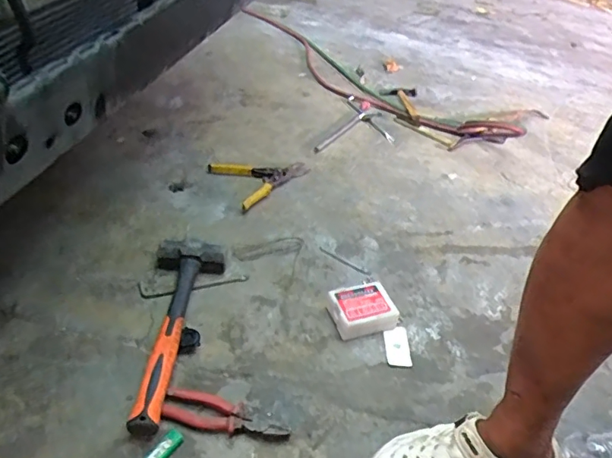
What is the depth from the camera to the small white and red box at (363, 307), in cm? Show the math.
Edge pixels: (331, 317), (393, 301)
Actual size across the view ≈ 11.5 cm
Apparent size = √((393 − 331)² + (317 − 301)²) = 64 px
Focal length ≈ 510 px
Depth = focal length × actual size ÷ apparent size = 510 × 11.5 ÷ 64 = 91.6 cm
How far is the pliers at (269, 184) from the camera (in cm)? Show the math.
Edge pixels: (207, 171), (310, 170)
Actual size across the view ≈ 24.4 cm
Apparent size = √((310 − 207)² + (171 − 170)²) = 103 px
Depth = focal length × actual size ÷ apparent size = 510 × 24.4 ÷ 103 = 120.8 cm
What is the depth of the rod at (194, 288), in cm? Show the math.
Edge pixels: (137, 287), (247, 280)
Actual size across the view ≈ 20.4 cm
Apparent size = √((247 − 137)² + (287 − 280)²) = 110 px
Depth = focal length × actual size ÷ apparent size = 510 × 20.4 ÷ 110 = 94.6 cm
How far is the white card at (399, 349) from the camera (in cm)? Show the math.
Edge pixels: (397, 326), (403, 367)
Actual size across the view ≈ 7.2 cm
Apparent size = √((403 − 397)² + (367 − 326)²) = 41 px
Depth = focal length × actual size ÷ apparent size = 510 × 7.2 ÷ 41 = 89.6 cm
